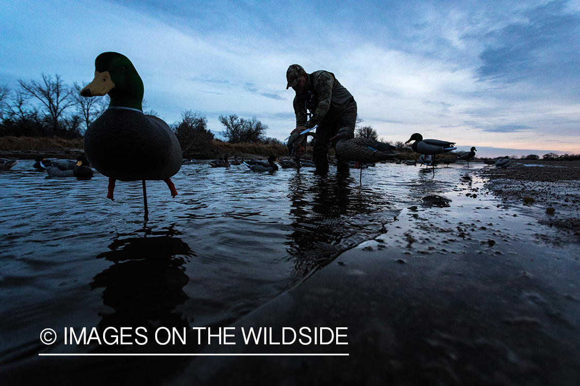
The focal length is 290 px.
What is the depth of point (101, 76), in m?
0.60
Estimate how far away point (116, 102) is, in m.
0.62
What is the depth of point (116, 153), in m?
0.59
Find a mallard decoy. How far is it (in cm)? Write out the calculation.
Pixel: (128, 129)
Edge pixels: (100, 54), (147, 218)
Span in pixels = sqrt((147 - 100)^2 + (218 - 54)^2) = 171 px
True span: about 36.0 cm
Depth = focal length * true span / span in pixels = 290 * 36.0 / 171 = 61.1 cm
